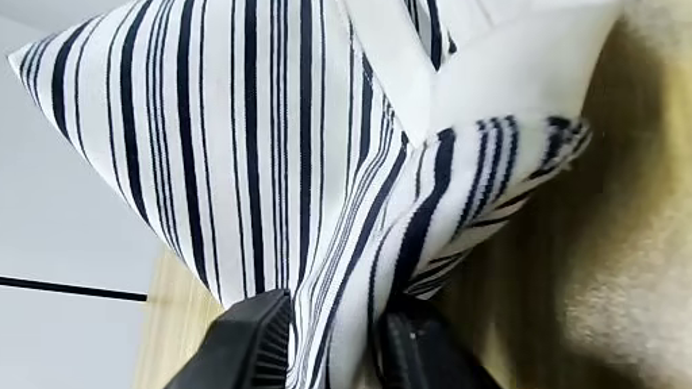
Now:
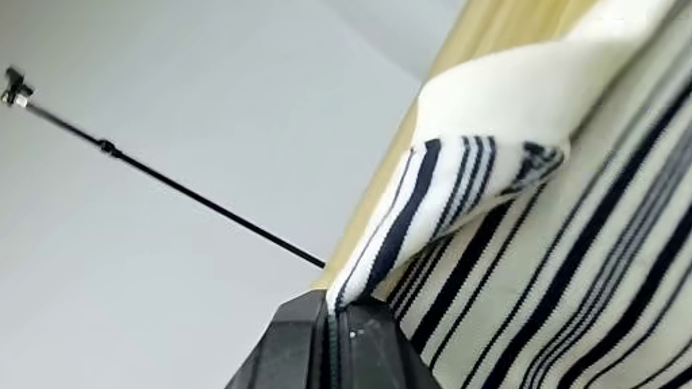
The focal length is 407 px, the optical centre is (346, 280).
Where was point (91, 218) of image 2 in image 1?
out of view
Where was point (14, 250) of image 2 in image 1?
out of view
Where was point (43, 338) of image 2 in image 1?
out of view
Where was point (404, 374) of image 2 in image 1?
on the gripper
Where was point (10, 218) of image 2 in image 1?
out of view
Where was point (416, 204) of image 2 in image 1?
moved
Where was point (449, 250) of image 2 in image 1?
moved
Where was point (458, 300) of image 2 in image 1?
moved
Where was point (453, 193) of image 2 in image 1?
moved
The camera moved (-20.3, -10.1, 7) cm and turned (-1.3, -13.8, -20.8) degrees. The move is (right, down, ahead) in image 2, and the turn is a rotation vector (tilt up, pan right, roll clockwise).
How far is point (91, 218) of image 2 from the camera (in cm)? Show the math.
Same point in image 1: out of view, so can't triangulate
Depth by eye ≈ 112.9 cm
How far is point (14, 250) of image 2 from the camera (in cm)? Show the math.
Same point in image 1: out of view, so can't triangulate
Depth by eye ≈ 108.6 cm
